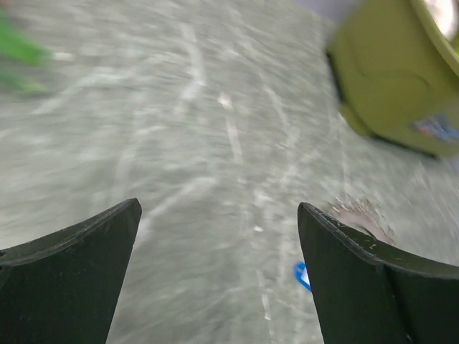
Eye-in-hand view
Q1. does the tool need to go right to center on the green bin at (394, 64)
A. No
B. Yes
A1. B

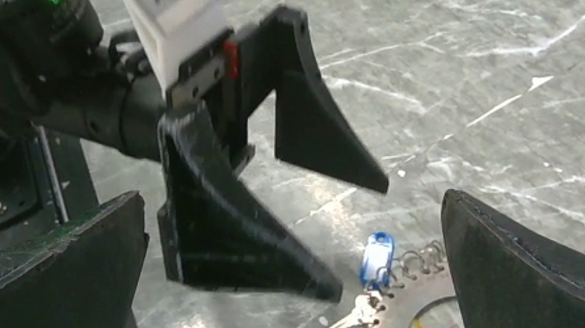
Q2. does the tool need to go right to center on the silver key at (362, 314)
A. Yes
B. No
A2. A

